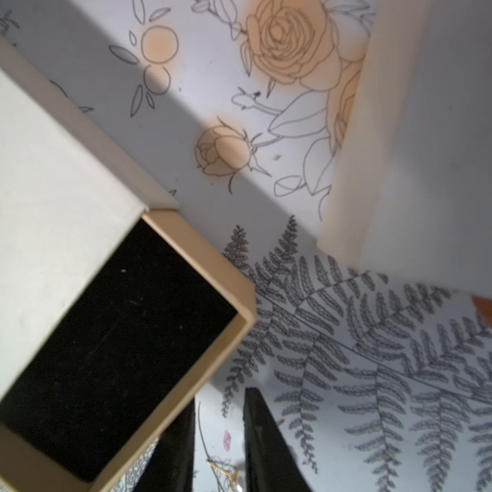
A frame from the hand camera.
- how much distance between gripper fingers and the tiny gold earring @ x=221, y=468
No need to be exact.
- 4 centimetres.
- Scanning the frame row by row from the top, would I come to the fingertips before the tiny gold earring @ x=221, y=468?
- Yes.
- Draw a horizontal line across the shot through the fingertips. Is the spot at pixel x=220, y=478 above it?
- No.
